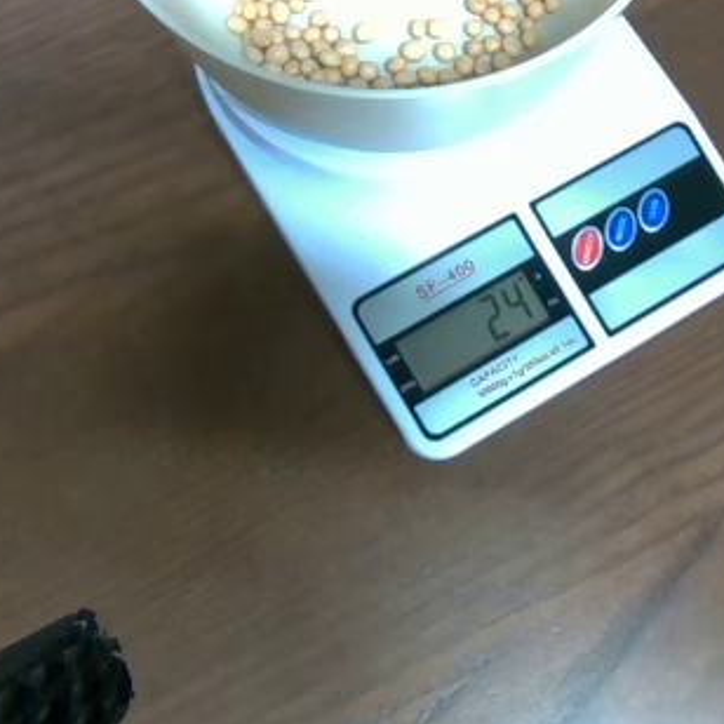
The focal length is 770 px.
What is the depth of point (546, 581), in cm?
26.4
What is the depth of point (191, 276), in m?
0.281
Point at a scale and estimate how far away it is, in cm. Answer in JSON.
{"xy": [508, 250], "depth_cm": 26.7}
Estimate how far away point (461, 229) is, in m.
0.266
